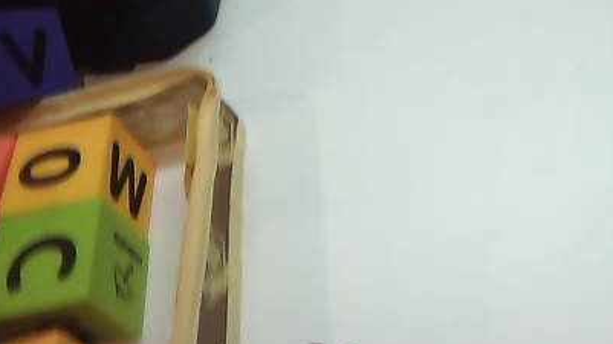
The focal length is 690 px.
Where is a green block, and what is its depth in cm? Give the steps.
Position in the image: (68, 263)
Edges: (60, 324), (66, 205)
Apparent span = √((66 - 60)² + (324 - 205)²) = 119 px
Actual span ≈ 5.2 cm
Distance = focal length × actual span / apparent span = 690 × 5.2 / 119 = 30.2 cm
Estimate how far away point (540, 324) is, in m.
0.292
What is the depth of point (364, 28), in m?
0.423
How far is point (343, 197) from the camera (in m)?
0.350
